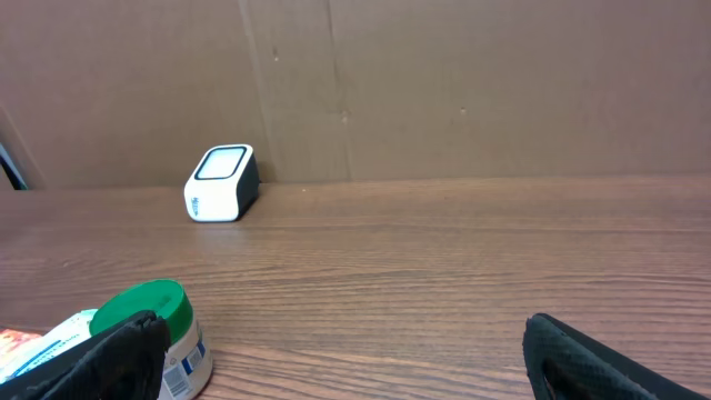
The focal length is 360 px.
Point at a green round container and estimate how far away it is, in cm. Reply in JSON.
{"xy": [159, 296], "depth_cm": 27.6}
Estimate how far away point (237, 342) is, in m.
0.338
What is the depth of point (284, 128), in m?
0.643
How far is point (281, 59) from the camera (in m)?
0.589
